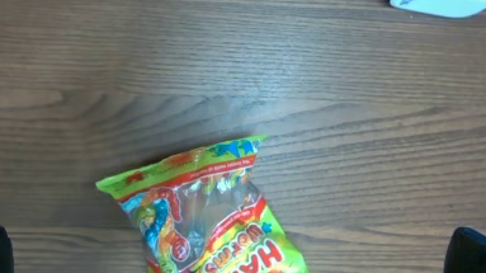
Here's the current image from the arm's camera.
how far in front of the tool tip is the gummy bag at (225,260), along the approach
[cm] Roughly is fine. 19 centimetres
If the end effector should aim straight at the gummy bag at (225,260), what in-plane move is needed? [cm] Roughly is fine. right 0 centimetres; down 21 centimetres
